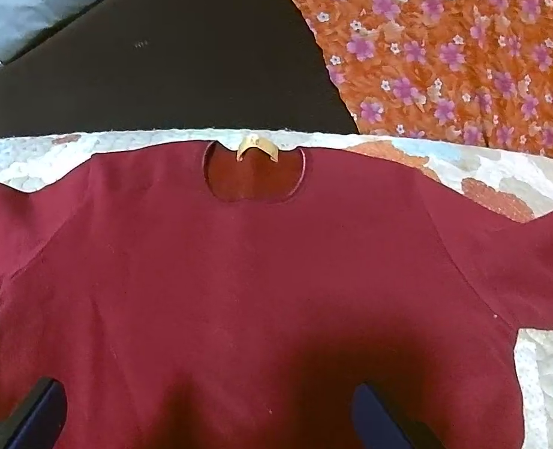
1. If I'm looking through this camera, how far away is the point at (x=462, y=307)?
Estimated at 22.8cm.
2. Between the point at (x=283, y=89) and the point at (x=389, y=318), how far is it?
roughly 29.9cm
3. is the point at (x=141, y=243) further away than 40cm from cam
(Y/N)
N
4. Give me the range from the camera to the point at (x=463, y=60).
It's roughly 37.4cm from the lens.
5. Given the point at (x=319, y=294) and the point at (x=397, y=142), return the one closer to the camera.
I'd say the point at (x=319, y=294).
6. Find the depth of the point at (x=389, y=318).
22.1cm.
